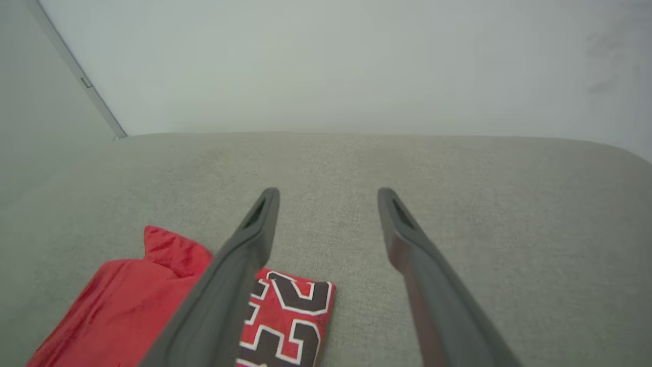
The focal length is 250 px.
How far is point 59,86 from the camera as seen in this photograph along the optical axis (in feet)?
2.430

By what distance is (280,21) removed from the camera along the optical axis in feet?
1.792

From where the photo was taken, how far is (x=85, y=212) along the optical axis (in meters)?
0.363

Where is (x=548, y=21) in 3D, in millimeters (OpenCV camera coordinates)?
(409, -289, 427)

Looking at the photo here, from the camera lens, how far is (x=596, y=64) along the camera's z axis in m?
0.443

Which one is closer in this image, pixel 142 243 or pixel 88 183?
pixel 142 243

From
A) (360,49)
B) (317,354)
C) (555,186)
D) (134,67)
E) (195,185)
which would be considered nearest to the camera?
(317,354)

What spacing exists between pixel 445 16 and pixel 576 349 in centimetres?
53.2

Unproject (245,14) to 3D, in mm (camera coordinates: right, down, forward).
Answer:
(-179, -376, 555)

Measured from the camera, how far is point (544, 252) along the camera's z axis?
0.229m

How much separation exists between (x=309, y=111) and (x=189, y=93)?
0.378 m

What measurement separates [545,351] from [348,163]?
0.937ft

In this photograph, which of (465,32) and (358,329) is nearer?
(358,329)

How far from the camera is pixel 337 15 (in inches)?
20.13

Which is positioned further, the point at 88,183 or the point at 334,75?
the point at 334,75

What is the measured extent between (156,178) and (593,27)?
2.665ft

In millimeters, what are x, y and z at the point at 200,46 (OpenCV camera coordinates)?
(-317, -346, 631)

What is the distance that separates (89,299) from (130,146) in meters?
0.464

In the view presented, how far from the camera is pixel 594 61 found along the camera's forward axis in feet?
1.449

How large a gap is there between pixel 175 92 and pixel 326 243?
0.742 m

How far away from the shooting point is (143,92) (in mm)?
781

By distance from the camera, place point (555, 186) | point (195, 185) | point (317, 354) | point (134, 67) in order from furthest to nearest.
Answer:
point (134, 67)
point (195, 185)
point (555, 186)
point (317, 354)

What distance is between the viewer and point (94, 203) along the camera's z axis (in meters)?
0.379
